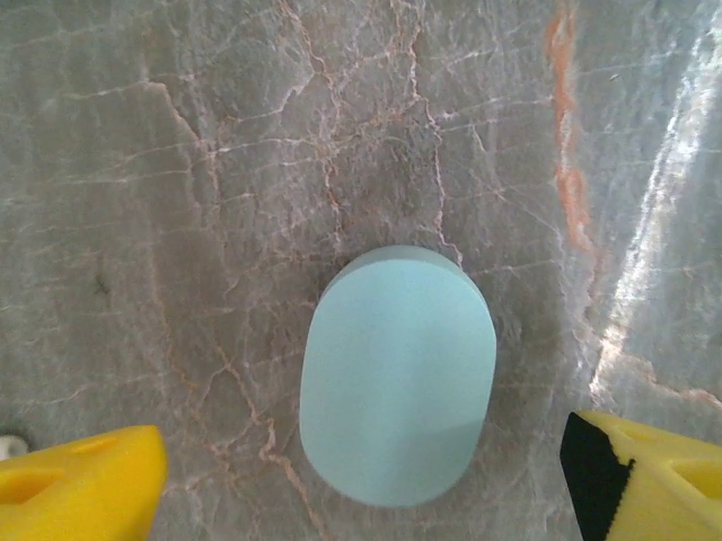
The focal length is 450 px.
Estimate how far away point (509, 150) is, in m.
0.10
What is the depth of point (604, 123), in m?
0.10
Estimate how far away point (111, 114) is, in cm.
11.1
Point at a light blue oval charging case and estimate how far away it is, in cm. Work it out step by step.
Pixel: (399, 361)
Edges: (303, 360), (489, 391)
Apparent span = sqrt((489 - 303)^2 + (391 - 360)^2) = 189 px
Real span: about 4.0 cm
Depth = focal length * real span / apparent span = 450 * 4.0 / 189 = 9.5 cm
